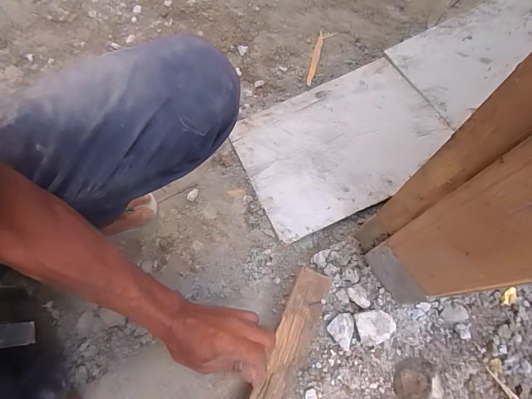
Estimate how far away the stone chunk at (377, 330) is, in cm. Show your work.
Endpoints: (356, 327), (396, 327)
Physical span ≈ 6.3 cm
Apparent span = 396 − 356 = 40 px
Focal length ≈ 330 px
Distance = focal length × physical span ÷ apparent span = 330 × 6.3 ÷ 40 = 52.0 cm
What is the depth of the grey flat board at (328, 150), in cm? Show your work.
Endpoints: (253, 189), (432, 106)
Physical span ≈ 40.0 cm
Apparent span = √((432 − 253)² + (189 − 106)²) = 197 px
Distance = focal length × physical span ÷ apparent span = 330 × 40.0 ÷ 197 = 67.0 cm
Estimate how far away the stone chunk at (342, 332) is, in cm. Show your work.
Endpoints: (346, 313), (346, 351)
Physical span ≈ 6.1 cm
Apparent span = 351 − 313 = 38 px
Distance = focal length × physical span ÷ apparent span = 330 × 6.1 ÷ 38 = 53.0 cm
